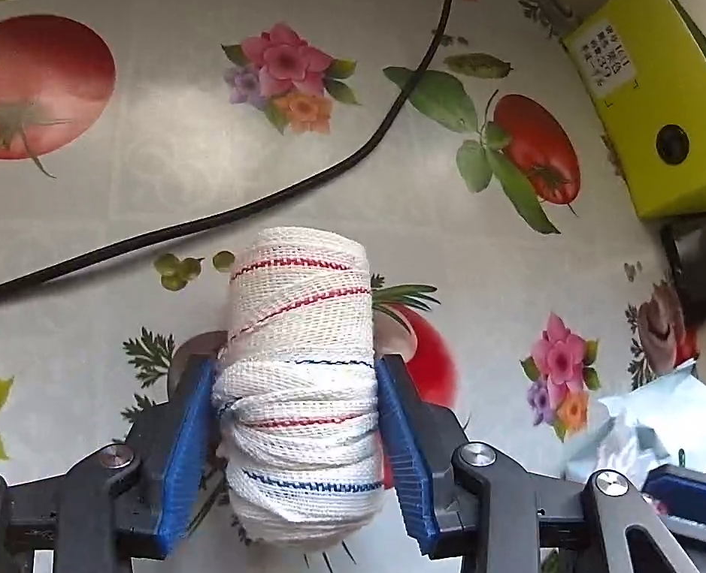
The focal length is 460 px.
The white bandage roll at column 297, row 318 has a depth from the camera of 10.6 cm.
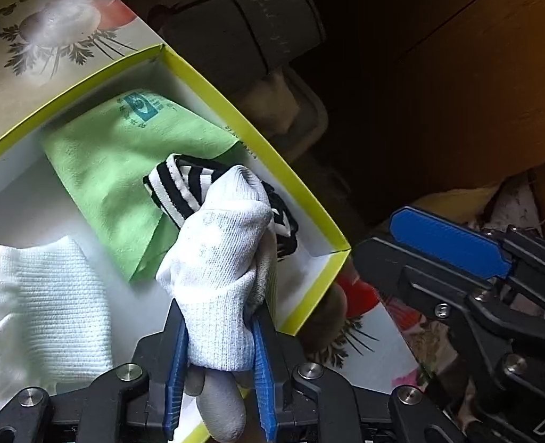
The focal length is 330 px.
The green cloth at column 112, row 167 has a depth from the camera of 13.7 cm.
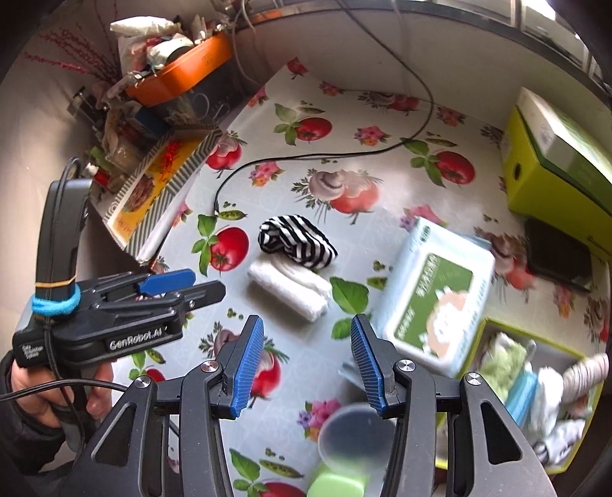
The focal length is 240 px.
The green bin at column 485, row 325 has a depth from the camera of 17.5 cm.
